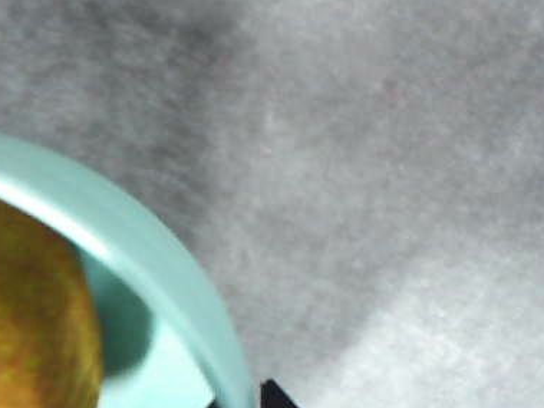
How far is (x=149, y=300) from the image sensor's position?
0.268 ft

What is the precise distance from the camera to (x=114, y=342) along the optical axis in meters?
0.145

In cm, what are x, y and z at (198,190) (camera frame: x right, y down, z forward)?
(-1.6, -0.3, 14.3)

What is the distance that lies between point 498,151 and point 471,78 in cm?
1.7

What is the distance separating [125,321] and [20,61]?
0.194 feet

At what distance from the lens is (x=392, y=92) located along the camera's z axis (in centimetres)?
13.3

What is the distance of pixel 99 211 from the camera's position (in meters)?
0.090

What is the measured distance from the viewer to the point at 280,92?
0.134 metres

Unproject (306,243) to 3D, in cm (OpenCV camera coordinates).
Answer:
(0.8, 0.9, 14.6)

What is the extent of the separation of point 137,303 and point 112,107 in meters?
0.042

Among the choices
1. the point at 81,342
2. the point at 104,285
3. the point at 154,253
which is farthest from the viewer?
the point at 104,285

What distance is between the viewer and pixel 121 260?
0.264 ft

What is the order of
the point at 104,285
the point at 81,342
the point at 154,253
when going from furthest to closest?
1. the point at 104,285
2. the point at 81,342
3. the point at 154,253

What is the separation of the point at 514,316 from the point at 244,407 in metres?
0.084

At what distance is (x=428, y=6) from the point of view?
0.416ft

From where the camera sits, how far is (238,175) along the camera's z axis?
5.55 inches

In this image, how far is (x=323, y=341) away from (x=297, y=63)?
6.6 cm

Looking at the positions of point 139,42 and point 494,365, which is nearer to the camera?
point 139,42

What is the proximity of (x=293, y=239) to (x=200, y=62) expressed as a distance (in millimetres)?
43

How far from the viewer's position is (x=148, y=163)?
0.463ft

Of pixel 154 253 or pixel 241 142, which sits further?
pixel 241 142

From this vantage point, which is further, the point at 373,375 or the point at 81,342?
the point at 373,375

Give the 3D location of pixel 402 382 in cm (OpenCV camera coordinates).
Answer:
(3.2, 4.4, 15.8)
